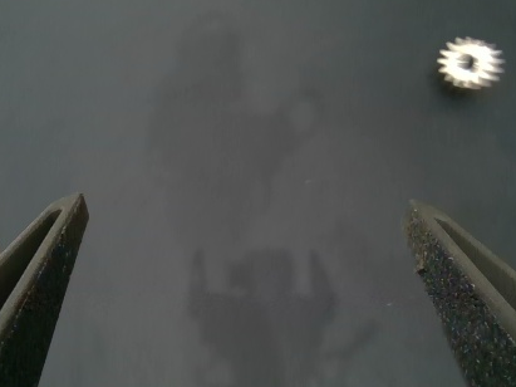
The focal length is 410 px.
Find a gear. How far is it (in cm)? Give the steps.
Position in the image: (471, 63)
Edges: (470, 38), (470, 88)
Apparent size = 88 − 38 = 50 px
Real size ≈ 4.3 cm
Distance = focal length × real size ÷ apparent size = 410 × 4.3 ÷ 50 = 35.3 cm
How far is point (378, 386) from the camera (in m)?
0.366
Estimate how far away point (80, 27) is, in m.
0.412
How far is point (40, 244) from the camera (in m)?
0.100
